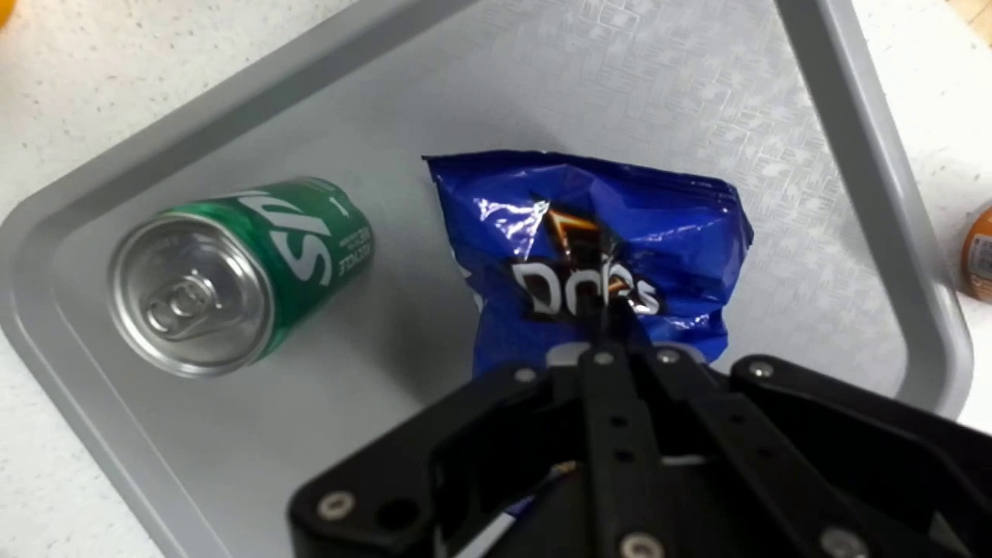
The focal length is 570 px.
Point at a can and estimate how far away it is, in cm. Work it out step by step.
Pixel: (235, 262)
Edge pixels: (222, 196), (262, 357)
Apparent size = √((262 - 222)² + (357 - 196)²) = 166 px
Actual size ≈ 5.4 cm
Depth = focal length × actual size / apparent size = 570 × 5.4 / 166 = 18.5 cm
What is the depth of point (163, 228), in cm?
17.3
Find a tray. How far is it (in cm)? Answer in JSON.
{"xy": [645, 82], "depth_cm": 25.4}
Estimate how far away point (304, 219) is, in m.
0.207
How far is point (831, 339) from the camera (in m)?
0.276
